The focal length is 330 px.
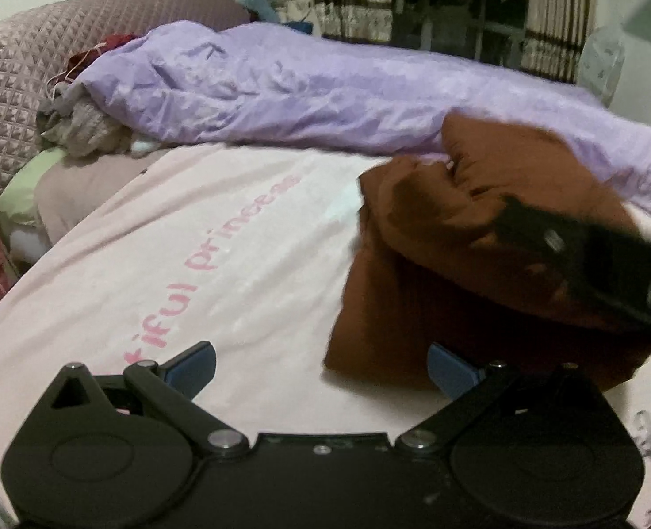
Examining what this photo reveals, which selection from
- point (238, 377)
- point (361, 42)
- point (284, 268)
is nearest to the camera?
point (238, 377)

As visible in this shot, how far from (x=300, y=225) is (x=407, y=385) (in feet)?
0.679

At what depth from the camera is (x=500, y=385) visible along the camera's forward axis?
0.251 ft

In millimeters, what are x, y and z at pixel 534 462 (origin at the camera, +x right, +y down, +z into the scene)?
(39, 37, 45)

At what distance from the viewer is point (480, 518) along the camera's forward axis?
0.036m

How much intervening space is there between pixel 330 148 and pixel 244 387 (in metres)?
0.399

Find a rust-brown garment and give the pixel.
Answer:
(470, 258)

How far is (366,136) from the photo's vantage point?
48.3 cm

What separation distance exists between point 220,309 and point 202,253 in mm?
81

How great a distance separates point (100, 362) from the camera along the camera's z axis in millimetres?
221

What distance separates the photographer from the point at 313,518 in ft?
0.132

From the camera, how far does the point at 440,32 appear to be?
2.653 meters

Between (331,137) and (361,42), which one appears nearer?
(331,137)

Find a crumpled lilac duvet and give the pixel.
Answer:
(315, 86)

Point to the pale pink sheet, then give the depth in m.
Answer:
(182, 262), 0.312 m

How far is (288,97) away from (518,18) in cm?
324.7

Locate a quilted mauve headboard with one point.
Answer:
[28,86]

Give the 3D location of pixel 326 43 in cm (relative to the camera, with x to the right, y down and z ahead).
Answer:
(0.3, -109.1, 136.9)

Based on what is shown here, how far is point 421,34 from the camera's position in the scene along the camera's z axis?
8.941 feet

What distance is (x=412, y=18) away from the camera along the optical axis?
258.5 cm

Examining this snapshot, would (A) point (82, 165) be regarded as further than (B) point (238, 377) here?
Yes
